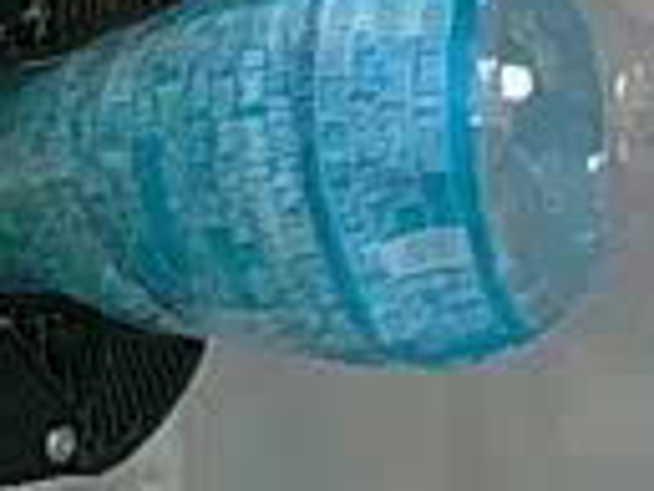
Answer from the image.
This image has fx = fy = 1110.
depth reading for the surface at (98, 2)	166 millimetres
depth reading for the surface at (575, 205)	128 millimetres
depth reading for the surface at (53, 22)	159 millimetres
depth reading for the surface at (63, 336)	155 millimetres
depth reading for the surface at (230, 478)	369 millimetres
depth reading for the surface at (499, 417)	333 millimetres
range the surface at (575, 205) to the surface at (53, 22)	78 millimetres
